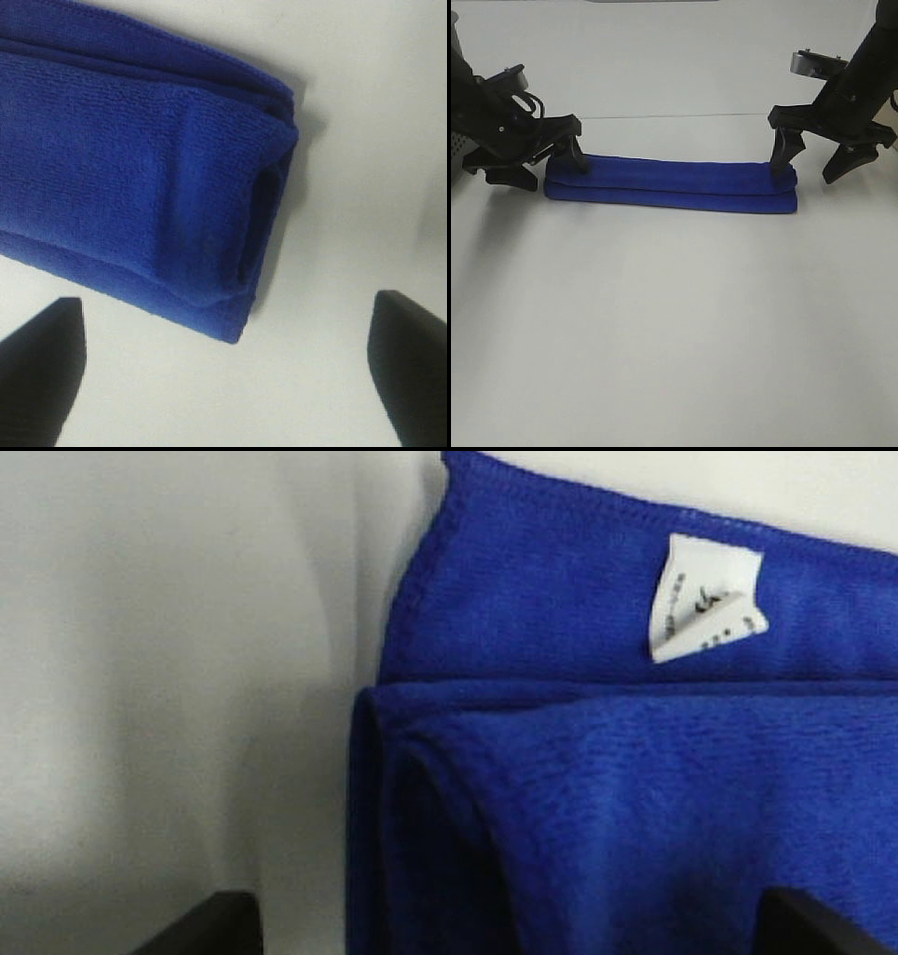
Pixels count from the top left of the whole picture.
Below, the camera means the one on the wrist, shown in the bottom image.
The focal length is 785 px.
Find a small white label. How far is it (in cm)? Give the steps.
Position in the image: (704, 598)
Opposite edges: (654, 598), (755, 598)
Span in the image = 755 - 654 = 101 px
True span ≈ 2.1 cm
Distance from the camera = focal length * true span / span in the image = 785 * 2.1 / 101 = 16.3 cm
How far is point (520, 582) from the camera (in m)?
0.148
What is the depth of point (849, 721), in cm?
14.2
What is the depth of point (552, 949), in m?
0.096
